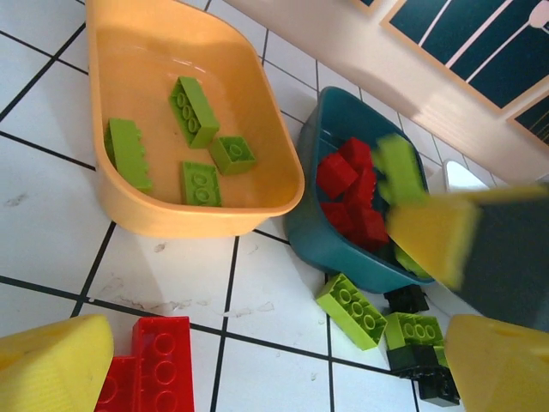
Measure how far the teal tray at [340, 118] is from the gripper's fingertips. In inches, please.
About 15.8 inches
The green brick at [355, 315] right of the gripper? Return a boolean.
True
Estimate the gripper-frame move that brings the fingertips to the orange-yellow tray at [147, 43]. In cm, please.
13.4 centimeters to the left, 7.0 centimeters up, 32.1 centimeters forward
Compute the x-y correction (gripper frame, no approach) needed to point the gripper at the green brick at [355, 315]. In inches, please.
2.8 inches to the right, 5.8 inches down
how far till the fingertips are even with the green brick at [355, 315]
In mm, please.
About 159 millimeters
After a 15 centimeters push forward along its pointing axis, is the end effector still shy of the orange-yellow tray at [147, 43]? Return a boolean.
True
